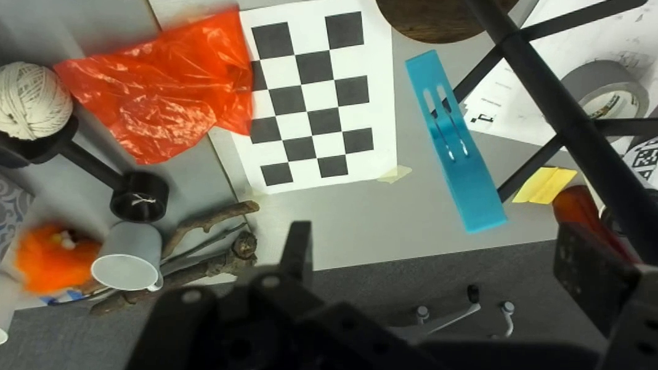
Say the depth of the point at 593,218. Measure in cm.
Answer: It's about 66.2 cm away.
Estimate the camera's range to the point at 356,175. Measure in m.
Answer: Looks like 0.659 m.
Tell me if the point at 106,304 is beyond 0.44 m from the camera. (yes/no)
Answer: Yes
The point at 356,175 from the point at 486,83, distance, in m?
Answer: Approximately 0.219 m.
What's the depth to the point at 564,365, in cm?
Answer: 8.8 cm, roughly.
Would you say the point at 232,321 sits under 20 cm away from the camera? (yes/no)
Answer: Yes
